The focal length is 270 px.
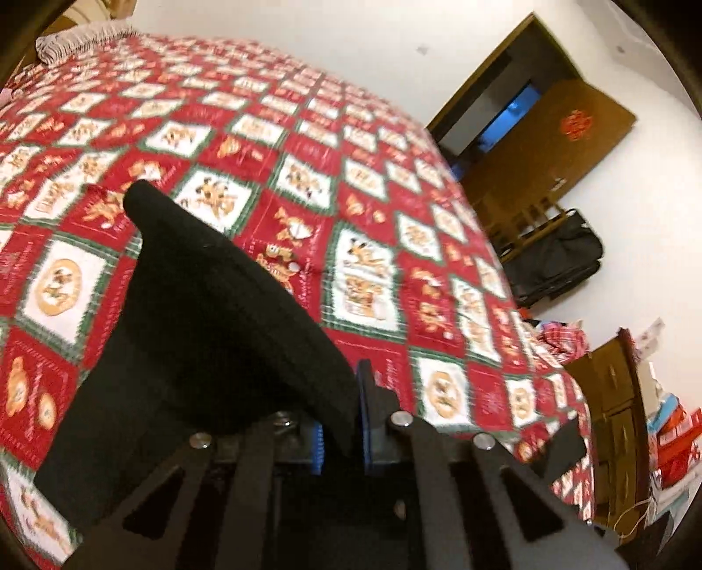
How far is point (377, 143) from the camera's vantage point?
1.770 ft

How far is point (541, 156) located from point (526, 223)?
2.200ft

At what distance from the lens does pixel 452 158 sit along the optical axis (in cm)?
348.7

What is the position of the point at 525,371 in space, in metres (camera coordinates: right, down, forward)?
(0.312, 0.122, 0.370)

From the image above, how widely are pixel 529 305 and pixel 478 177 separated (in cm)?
143.3

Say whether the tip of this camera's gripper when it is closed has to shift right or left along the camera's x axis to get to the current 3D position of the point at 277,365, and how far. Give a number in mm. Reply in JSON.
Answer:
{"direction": "left", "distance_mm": 22}

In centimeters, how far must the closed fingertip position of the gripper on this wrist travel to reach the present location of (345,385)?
3.9

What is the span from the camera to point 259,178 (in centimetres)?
28.9

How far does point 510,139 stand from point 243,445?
2931 millimetres

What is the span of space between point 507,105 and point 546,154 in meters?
2.14

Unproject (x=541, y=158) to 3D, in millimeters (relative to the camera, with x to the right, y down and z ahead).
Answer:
(1664, -1177, 1554)

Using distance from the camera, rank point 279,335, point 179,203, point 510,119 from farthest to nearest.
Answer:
point 510,119
point 179,203
point 279,335

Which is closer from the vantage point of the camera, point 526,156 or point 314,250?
point 314,250

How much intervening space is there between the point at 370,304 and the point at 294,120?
0.39 m

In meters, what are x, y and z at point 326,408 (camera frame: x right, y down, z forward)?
(-0.006, 0.037, 0.086)

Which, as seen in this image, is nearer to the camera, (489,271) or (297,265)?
(297,265)

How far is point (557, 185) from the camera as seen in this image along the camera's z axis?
143.1cm

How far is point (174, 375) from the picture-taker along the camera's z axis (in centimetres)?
12.6

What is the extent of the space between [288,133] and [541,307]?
6.418 feet

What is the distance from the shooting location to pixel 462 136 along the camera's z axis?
126.15 inches

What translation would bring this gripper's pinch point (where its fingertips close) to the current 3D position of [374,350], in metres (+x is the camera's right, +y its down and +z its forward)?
(0.031, 0.013, 0.121)

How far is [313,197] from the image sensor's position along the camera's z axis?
1.050 ft

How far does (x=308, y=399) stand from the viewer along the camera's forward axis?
87 millimetres

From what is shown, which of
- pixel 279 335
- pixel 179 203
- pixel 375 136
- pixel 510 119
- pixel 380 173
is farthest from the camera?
pixel 510 119

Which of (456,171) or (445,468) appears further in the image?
(456,171)

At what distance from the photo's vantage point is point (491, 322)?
0.39 metres

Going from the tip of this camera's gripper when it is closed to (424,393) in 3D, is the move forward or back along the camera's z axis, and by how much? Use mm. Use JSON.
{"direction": "forward", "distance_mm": 121}
